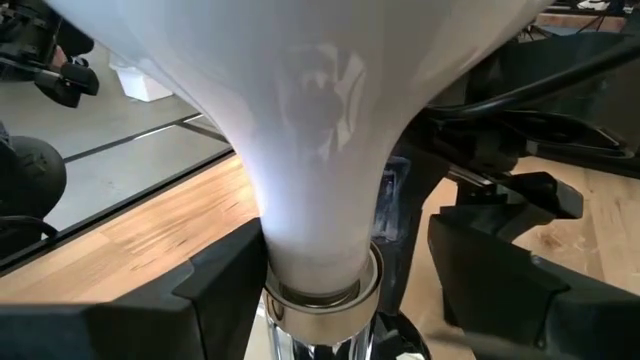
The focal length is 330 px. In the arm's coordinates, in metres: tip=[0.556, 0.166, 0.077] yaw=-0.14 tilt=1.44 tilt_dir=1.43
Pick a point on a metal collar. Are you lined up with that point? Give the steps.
Metal collar: pixel (322, 322)
Where the gripper would land, going straight down: below the picture
Offset right in the picture ≈ -0.009 m
Offset up in the picture ≈ -0.023 m (measured in the arm's xy plane; from this camera angle, the point appears above the landing spot)
Picture right, in the arm's axes = (cos(yaw), sin(yaw)) = (cos(-0.14), sin(-0.14)) = (0.990, -0.140)
Picture up, in the arm's axes = (-sin(yaw), cos(yaw)) = (0.140, 0.990)
Move = offset right × picture right + offset up × picture up = -0.009 × (0.990, -0.140) + (-0.023) × (0.140, 0.990) = (-0.012, -0.022) m
Target = tip + move = (0.556, 0.166) + (-0.012, -0.022) = (0.544, 0.144) m
Distance to move = √((-0.012)² + (-0.022)²) = 0.025 m
Lined up (within 0.02 m)? 0.025 ≥ 0.02, so no
